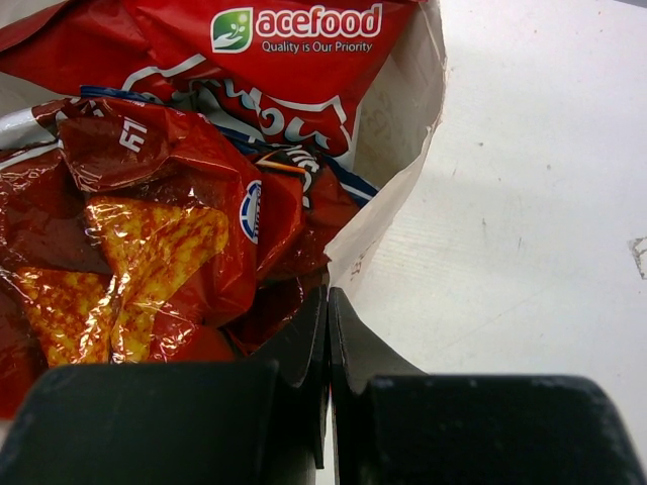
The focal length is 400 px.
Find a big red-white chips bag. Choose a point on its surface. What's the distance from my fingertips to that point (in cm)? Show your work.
Where the fingertips would meet: at (327, 296), depth ≈ 14.9 cm
Big red-white chips bag: at (279, 71), depth ≈ 14.3 cm
Forward = object depth - fingertip depth = 14.3 - 14.9 = -0.6 cm
Right of the fingertips ≈ -1.7 cm
Down from the fingertips ≈ -8.2 cm
Straight-line distance = √(forward² + right² + down²) = √((-0.6)² + (-1.7)² + (-8.2)²) = 8.4 cm
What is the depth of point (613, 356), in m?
0.416
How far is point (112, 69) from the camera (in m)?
0.152
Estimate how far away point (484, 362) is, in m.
0.406
